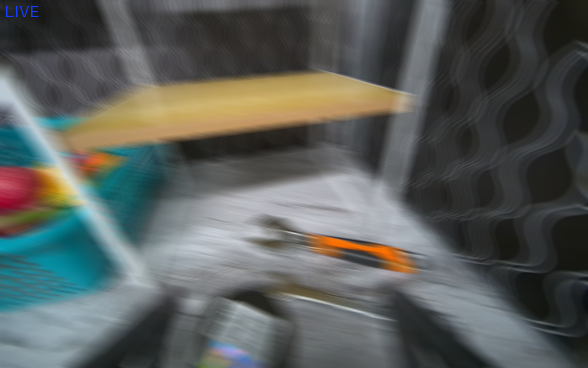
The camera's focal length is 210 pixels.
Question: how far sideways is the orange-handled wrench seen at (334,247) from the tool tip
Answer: right: 62 mm

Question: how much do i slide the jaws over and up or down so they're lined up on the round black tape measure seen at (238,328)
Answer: left: 36 mm and down: 93 mm

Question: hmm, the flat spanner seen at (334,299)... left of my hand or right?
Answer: right

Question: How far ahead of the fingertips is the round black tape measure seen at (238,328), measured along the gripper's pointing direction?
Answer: 38 mm

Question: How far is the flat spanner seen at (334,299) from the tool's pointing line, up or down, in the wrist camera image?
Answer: down: 106 mm

